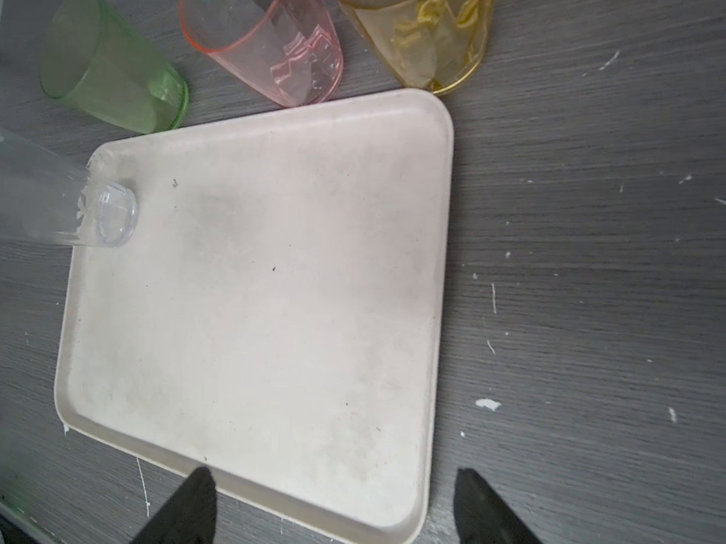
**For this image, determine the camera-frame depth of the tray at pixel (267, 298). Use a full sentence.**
In this image, the depth of the tray at pixel (267, 298) is roughly 27.6 cm.

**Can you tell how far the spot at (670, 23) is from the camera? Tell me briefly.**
The depth of the spot at (670, 23) is 20.2 cm.

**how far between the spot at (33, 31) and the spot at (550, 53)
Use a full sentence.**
From the spot at (33, 31) to the spot at (550, 53) it is 66.8 cm.

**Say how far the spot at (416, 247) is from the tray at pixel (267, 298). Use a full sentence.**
The actual distance between the spot at (416, 247) and the tray at pixel (267, 298) is close to 11.9 cm.

